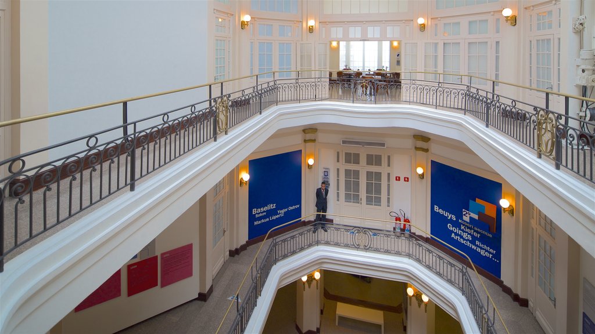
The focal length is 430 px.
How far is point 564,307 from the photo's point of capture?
8.12 meters

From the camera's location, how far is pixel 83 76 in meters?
7.19

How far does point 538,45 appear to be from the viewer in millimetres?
10008

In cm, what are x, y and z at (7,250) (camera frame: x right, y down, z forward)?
(-210, 61, 310)

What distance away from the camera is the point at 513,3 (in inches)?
421

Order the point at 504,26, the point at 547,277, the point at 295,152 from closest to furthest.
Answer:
the point at 547,277 → the point at 504,26 → the point at 295,152

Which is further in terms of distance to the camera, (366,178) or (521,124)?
(366,178)

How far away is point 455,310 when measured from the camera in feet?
33.6

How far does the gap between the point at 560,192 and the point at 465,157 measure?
6925mm

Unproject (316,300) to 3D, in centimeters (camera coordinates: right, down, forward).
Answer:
(69, 470, 1512)

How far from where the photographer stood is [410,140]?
44.5ft

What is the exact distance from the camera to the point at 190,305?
32.9 feet

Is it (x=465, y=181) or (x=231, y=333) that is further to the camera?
(x=465, y=181)

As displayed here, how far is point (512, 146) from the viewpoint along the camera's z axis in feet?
21.8

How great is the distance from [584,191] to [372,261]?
26.7ft

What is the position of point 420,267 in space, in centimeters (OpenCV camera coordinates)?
(335, 273, 1163)

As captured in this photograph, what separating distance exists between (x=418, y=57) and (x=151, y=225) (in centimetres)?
1086

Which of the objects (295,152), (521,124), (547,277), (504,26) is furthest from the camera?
(295,152)

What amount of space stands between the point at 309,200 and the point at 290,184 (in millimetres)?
1013

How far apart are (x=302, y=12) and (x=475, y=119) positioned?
7762mm

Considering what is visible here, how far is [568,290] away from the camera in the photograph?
26.3 feet

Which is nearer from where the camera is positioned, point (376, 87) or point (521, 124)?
point (521, 124)

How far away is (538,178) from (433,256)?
6.99 m
